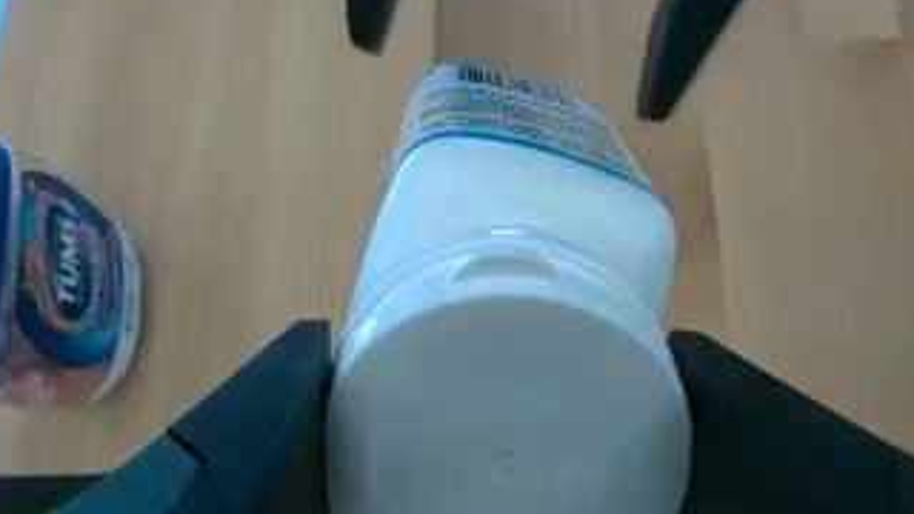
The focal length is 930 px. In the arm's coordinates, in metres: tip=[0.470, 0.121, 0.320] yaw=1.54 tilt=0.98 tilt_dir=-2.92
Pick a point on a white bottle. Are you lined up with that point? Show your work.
White bottle: pixel (509, 409)
Going straight down, the gripper lands at: (516, 373)
Error right in the image ≈ 0.004 m
Error up in the image ≈ -0.012 m
Image right, in the arm's axes = (cos(yaw), sin(yaw)) = (cos(1.54), sin(1.54)) = (0.031, 1.000)
Image up, in the arm's axes = (-sin(yaw), cos(yaw)) = (-1.000, 0.031)
Move = error right × image right + error up × image up = 0.004 × (0.031, 1.000) + (-0.012) × (-1.000, 0.031) = (0.012, 0.004) m
Target = tip + move = (0.470, 0.121) + (0.012, 0.004) = (0.482, 0.125) m
Distance to move = √(0.012² + 0.004²) = 0.013 m
Lined up (within 0.02 m)? 0.013 < 0.02, so yes
